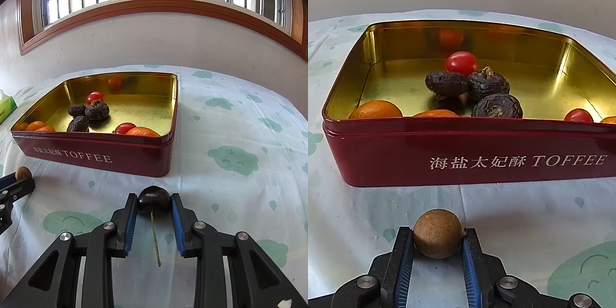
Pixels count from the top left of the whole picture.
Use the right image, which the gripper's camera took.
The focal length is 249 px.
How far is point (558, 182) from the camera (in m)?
0.159
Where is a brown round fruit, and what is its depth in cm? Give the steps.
Location: (437, 234)
Edges: (430, 258), (444, 209)
Size in pixels = √((444 − 430)² + (258 − 209)²) = 51 px
Physical size ≈ 2.4 cm
Depth = focal length × physical size ÷ size in pixels = 249 × 2.4 ÷ 51 = 11.7 cm
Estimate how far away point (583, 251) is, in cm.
12.5
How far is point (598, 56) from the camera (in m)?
0.339
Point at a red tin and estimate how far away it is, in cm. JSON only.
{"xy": [491, 156], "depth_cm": 13.6}
